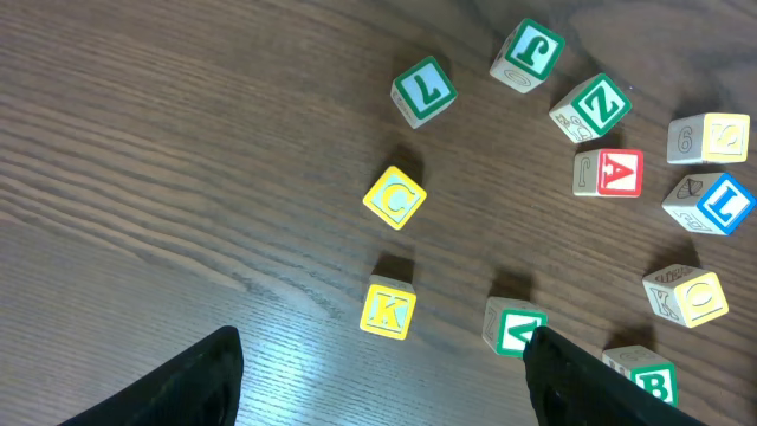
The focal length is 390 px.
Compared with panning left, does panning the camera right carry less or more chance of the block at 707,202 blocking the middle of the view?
more
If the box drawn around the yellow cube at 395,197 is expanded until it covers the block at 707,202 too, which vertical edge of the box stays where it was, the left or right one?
left
